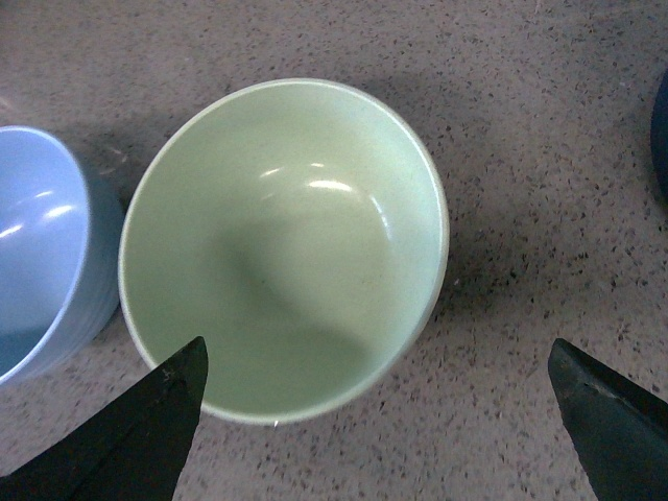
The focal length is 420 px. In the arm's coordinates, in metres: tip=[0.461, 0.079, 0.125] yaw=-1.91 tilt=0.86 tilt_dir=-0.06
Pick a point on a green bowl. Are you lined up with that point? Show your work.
Green bowl: at (283, 252)
Where the gripper would land if it went straight down: (391, 356)
Error right in the image ≈ -0.064 m
Error up in the image ≈ 0.054 m
Image right, in the arm's axes = (cos(yaw), sin(yaw)) = (cos(-1.91), sin(-1.91)) = (-0.333, -0.943)
Image up, in the arm's axes = (-sin(yaw), cos(yaw)) = (0.943, -0.333)
Move = error right · image right + error up · image up = -0.064 · (-0.333, -0.943) + 0.054 · (0.943, -0.333) = (0.072, 0.042) m
New position = tip + move = (0.461, 0.079) + (0.072, 0.042) = (0.533, 0.121) m
Length of the move = √(0.072² + 0.042²) = 0.083 m
Lined up (within 0.02 m)? 0.083 ≥ 0.02, so no
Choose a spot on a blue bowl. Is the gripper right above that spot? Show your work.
Blue bowl: at (42, 252)
Where the gripper would land if it went straight down: (391, 356)
Error right in the image ≈ -0.222 m
Error up in the image ≈ 0.064 m
Image right, in the arm's axes = (cos(yaw), sin(yaw)) = (cos(-1.91), sin(-1.91)) = (-0.333, -0.943)
Image up, in the arm's axes = (-sin(yaw), cos(yaw)) = (0.943, -0.333)
Move = error right · image right + error up · image up = -0.222 · (-0.333, -0.943) + 0.064 · (0.943, -0.333) = (0.134, 0.188) m
New position = tip + move = (0.461, 0.079) + (0.134, 0.188) = (0.595, 0.267) m
Length of the move = √(0.134² + 0.188²) = 0.231 m
Lined up (within 0.02 m)? 0.231 ≥ 0.02, so no
